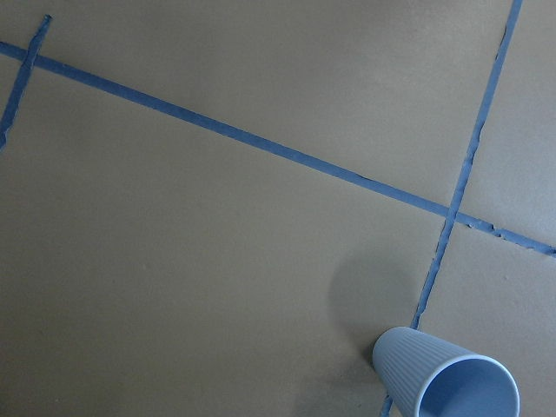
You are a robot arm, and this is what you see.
> How far does point (287, 228) sit from point (382, 255) in millimetres?
Approximately 97 mm
> Would point (507, 301) be farther from the viewpoint than point (16, 399)? Write 1 for yes and 0 for no.
1
> Please report the distance between the lens and point (369, 105). Give it in millimetres.
Approximately 377 mm
> Taking depth into account, what's the distance between point (16, 399) and point (369, 105) in millimetres?
Approximately 397 mm
> Please determine how far apart point (437, 84) and point (263, 395) are. Give it in millimetres.
Approximately 335 mm
> does point (437, 84) sit further than 200 mm away from the lens
Write 1 for yes and 0 for no.
1
> From where this photo was taken, how far away is point (263, 395) in millimetres?
Approximately 368 mm
> What depth does the camera see point (287, 228) at in millimetres?
Approximately 367 mm
